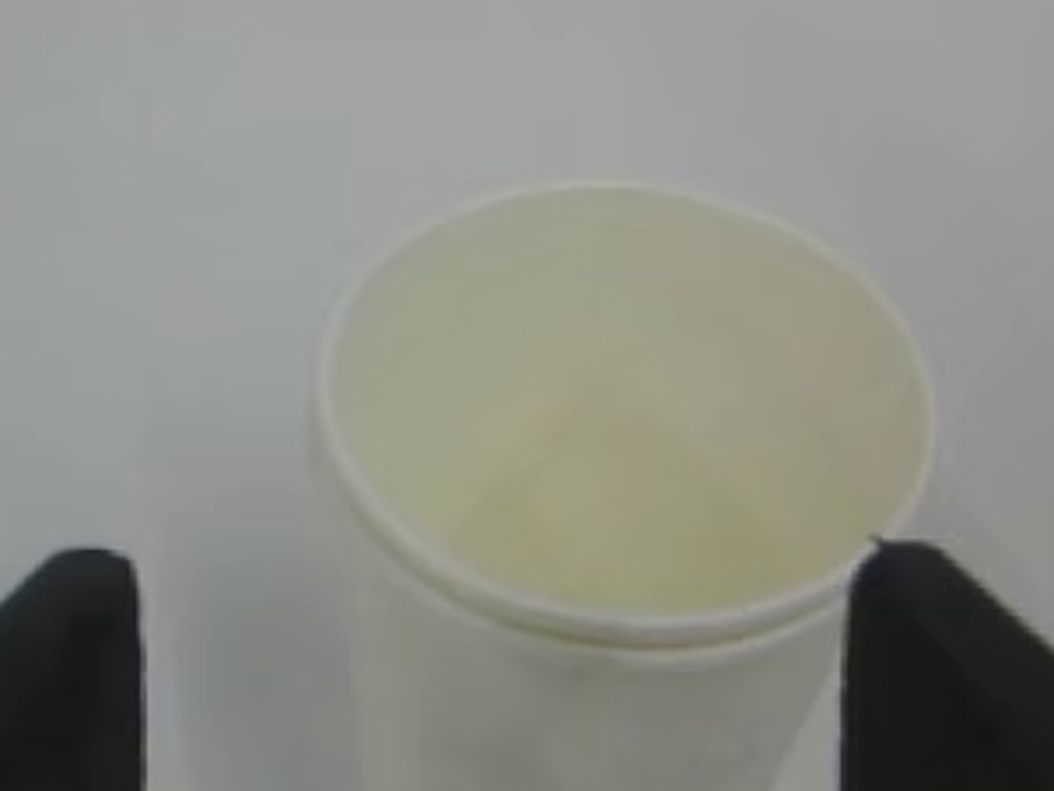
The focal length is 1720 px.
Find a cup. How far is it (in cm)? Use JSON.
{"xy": [621, 418], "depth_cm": 23.0}
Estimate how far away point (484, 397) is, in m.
0.223
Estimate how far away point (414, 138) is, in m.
0.365
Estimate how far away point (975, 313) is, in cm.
33.0
